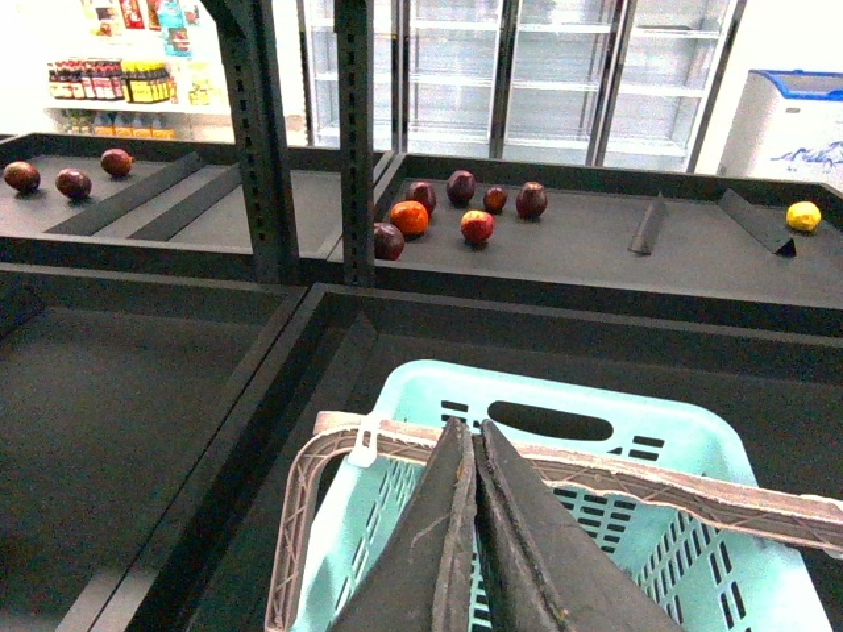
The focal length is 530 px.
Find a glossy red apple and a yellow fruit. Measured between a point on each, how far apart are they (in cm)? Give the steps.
Glossy red apple: at (478, 223), depth ≈ 120.3 cm
Yellow fruit: at (804, 213), depth ≈ 127.5 cm
Offset in the image plane ≈ 80.7 cm
Depth offset = 127.5 − 120.3 = 7.2 cm
Total distance = √(offset in the image plane² + depth offset²) = √(80.7² + 7.2²) = 81.0 cm
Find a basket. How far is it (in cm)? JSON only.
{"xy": [718, 579], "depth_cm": 38.1}
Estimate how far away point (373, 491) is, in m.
0.39
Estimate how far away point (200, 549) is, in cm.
50.1
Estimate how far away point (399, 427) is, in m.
0.25
